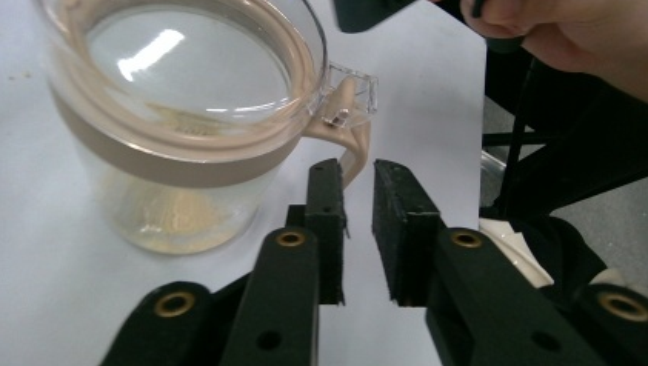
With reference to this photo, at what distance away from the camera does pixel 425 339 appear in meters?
0.193

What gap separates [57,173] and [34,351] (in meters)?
0.076

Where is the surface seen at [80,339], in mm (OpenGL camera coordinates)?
(-97, -62, -132)

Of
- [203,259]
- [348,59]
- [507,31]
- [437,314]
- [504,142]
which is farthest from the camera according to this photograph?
[504,142]

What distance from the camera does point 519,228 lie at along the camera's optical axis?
1.007 ft

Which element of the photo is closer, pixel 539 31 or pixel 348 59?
pixel 539 31

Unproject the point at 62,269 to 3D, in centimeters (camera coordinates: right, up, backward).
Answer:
(-11.1, -3.7, -14.0)

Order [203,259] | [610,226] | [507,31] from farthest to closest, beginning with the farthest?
[610,226], [507,31], [203,259]

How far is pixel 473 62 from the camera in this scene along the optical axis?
0.361m

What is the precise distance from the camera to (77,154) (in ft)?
0.530

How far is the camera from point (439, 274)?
7.3cm

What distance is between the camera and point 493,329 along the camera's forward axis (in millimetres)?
50

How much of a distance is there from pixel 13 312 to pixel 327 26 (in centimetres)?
27.3

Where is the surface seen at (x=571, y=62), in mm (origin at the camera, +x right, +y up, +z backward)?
(153, 75, -206)

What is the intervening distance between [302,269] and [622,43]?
21.6 cm

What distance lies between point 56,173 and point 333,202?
14.6cm

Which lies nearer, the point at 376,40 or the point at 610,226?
the point at 376,40

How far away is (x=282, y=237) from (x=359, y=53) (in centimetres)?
25.0

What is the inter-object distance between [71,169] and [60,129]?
23 mm

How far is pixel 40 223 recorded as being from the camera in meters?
0.144

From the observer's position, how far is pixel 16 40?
17.6 cm

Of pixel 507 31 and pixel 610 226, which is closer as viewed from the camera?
pixel 507 31

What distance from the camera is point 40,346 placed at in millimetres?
127
